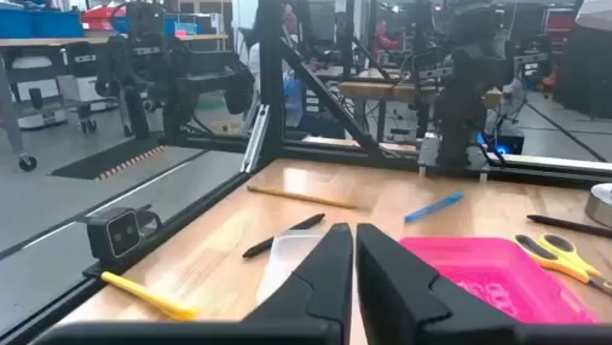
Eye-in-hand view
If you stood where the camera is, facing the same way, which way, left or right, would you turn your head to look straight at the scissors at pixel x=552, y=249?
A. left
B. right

B

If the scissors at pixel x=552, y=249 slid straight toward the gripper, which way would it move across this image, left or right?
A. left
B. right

A

